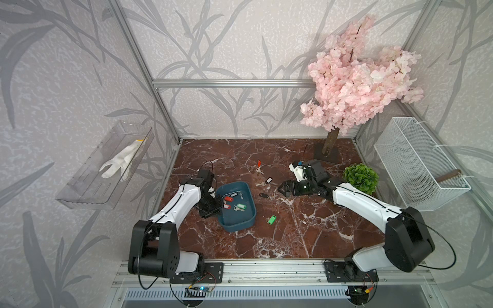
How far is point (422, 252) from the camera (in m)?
0.440
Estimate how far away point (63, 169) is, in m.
0.552
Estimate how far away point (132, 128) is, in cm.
87.7
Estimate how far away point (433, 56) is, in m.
0.739
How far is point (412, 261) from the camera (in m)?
0.424
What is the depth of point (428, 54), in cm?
75.9
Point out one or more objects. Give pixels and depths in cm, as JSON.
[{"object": "green key tag with key", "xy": [271, 221], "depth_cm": 88.8}, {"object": "white wire mesh basket", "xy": [427, 182], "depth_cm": 61.7}, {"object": "white glove on shelf", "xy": [124, 160], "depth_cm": 64.4}, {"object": "green artificial plant ball", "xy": [361, 176], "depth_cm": 87.7}, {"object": "brush with wooden handle", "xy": [458, 172], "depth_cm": 60.6}, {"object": "pink blossom artificial tree", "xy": [353, 81], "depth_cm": 62.9}]
